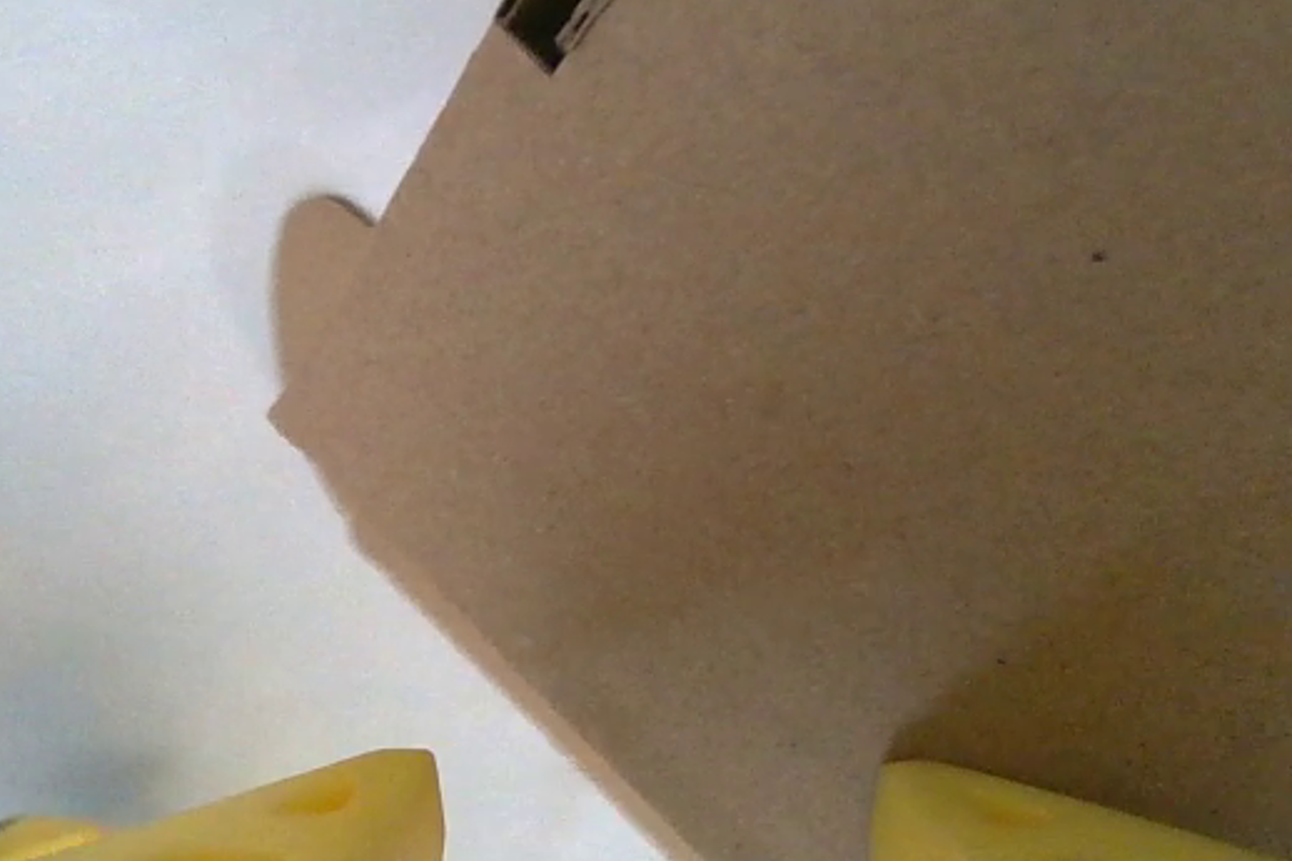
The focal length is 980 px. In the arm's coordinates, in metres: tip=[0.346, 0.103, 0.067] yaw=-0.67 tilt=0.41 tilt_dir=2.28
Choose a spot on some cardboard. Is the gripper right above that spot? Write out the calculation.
Cardboard: at (896, 335)
Where the gripper would land: (685, 764)
Error right in the picture ≈ 0.017 m
Error up in the picture ≈ 0.046 m
Picture right, in the arm's axes = (cos(yaw), sin(yaw)) = (cos(-0.67), sin(-0.67)) = (0.784, -0.621)
Picture up, in the arm's axes = (-sin(yaw), cos(yaw)) = (0.621, 0.784)
Move = error right × picture right + error up × picture up = 0.017 × (0.784, -0.621) + 0.046 × (0.621, 0.784) = (0.042, 0.026) m
New position = tip + move = (0.346, 0.103) + (0.042, 0.026) = (0.388, 0.129) m
Distance to move = √(0.042² + 0.026²) = 0.049 m
Lined up (within 0.02 m)? 0.049 ≥ 0.02, so no
